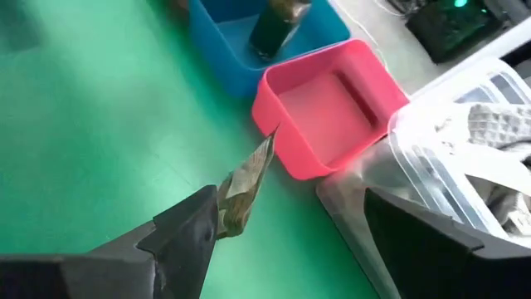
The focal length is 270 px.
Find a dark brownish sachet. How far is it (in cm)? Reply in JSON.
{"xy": [245, 187], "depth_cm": 20.3}
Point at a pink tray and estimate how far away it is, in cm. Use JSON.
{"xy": [327, 108], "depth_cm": 37.6}
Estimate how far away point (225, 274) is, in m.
0.248
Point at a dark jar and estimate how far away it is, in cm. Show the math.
Position in the image: (278, 24)
Opposite edges: (261, 14), (293, 33)
Span in pixels = sqrt((293 - 261)^2 + (33 - 14)^2) = 37 px
Actual span ≈ 4.6 cm
Distance from the camera = focal length * actual span / span in pixels = 270 * 4.6 / 37 = 33.6 cm
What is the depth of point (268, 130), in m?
0.309
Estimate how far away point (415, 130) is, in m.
0.178
